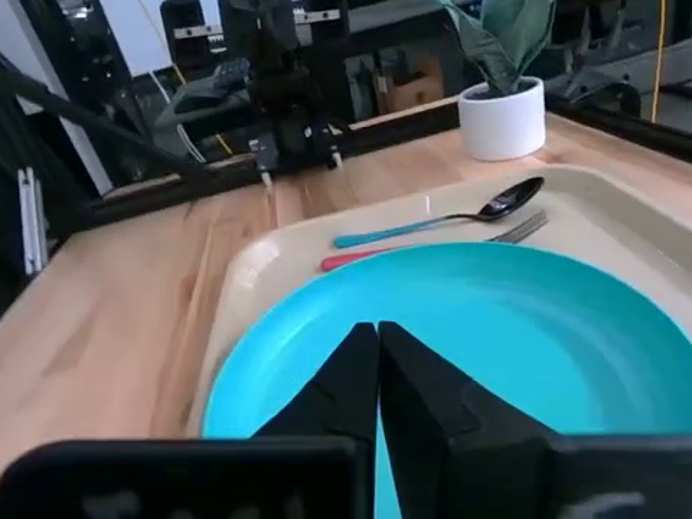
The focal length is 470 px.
Which of the spot at 548,260 and the spot at 617,56 is the camera farther from? Answer in a sentence. -> The spot at 617,56, it's more distant.
distance from camera to the spot at 691,126 in cm? Answer in a sentence. -> It's 245.7 cm away.
The spot at 450,211 or the spot at 600,257, which one's closer? Answer in a sentence. -> It looks like the spot at 600,257 is nearer.
What distance is the spot at 385,467 from the camera at in cm? Tell me briefly. -> Looks like 23.3 cm.
Need depth of the spot at 327,186 from the camera. Use cm. Tell me briefly. -> Approximately 61.1 cm.
